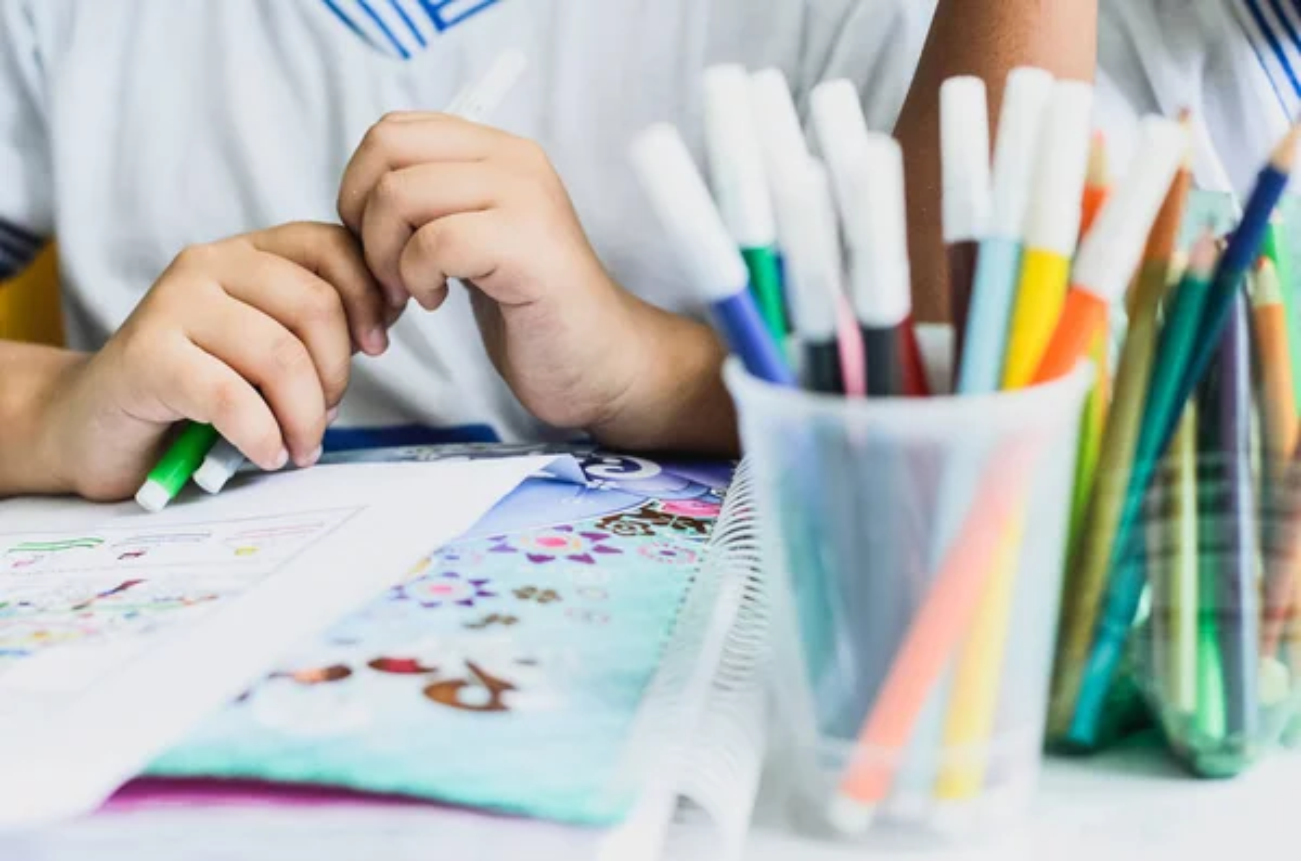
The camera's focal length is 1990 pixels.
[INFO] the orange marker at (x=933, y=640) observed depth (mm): 401
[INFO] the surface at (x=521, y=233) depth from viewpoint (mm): 610
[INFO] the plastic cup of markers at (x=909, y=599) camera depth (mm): 403
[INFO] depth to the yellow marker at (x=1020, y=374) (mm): 410
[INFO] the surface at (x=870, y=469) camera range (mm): 402
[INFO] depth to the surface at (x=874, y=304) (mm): 398
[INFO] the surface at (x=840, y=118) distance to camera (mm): 433
